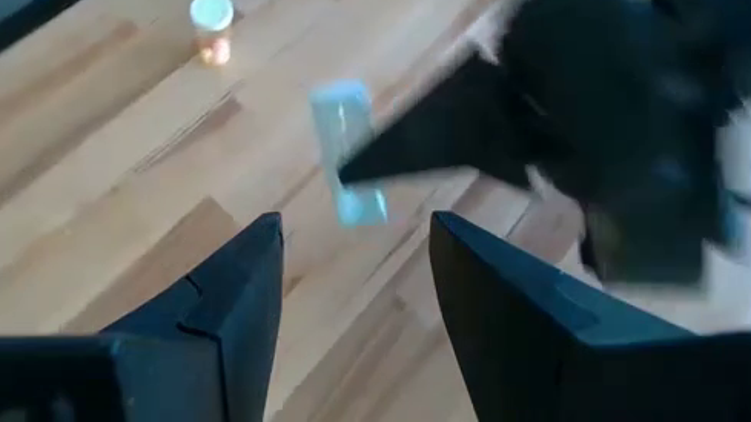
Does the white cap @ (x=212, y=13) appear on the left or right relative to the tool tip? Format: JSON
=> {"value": "left"}
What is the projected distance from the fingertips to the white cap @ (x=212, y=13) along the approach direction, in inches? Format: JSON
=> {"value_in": 9.6}
